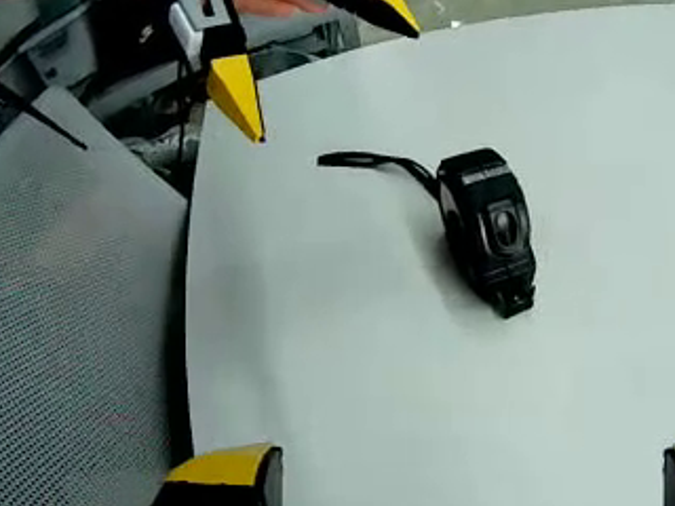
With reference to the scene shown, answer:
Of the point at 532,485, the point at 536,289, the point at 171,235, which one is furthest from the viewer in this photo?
the point at 171,235

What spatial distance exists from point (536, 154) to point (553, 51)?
0.856ft

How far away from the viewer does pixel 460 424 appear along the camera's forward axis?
246mm

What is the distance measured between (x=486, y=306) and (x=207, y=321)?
0.716 feet

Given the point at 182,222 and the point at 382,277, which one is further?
the point at 182,222

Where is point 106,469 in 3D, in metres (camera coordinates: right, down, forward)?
(-0.160, 0.135, 0.240)

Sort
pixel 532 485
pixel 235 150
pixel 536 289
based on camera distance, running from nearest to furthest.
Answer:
1. pixel 532 485
2. pixel 536 289
3. pixel 235 150

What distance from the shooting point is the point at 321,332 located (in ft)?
1.046

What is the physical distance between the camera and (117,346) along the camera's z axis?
0.313 metres

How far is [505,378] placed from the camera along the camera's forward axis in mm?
256

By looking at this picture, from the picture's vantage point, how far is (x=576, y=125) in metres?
0.405

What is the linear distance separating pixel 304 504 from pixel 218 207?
307 mm

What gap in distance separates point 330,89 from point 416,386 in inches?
16.86

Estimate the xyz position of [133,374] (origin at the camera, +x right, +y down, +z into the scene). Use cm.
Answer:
(-16.3, 9.1, 31.5)

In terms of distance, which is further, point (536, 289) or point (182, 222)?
point (182, 222)

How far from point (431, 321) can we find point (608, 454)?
0.481 ft

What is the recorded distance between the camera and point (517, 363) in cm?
26.1

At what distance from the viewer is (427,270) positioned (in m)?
0.329

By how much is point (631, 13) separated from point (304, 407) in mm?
826

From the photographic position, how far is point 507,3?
2760 mm

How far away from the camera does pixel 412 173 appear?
1.335ft

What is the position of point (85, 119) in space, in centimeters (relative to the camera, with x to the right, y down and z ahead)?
(-25.8, -12.4, 38.0)
